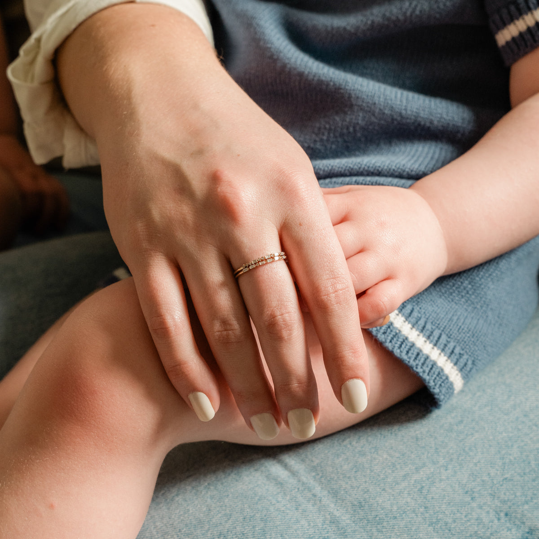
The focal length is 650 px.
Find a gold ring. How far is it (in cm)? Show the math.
Position in the image: (259, 262)
Edges: (234, 272), (284, 253)
Size in pixels = √((284 - 234)² + (272 - 253)²) = 53 px
Real size ≈ 1.8 cm
Depth = focal length × real size / size in pixels = 650 × 1.8 / 53 = 22.1 cm
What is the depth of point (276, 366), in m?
0.221
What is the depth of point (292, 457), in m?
0.267
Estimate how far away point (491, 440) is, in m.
0.265
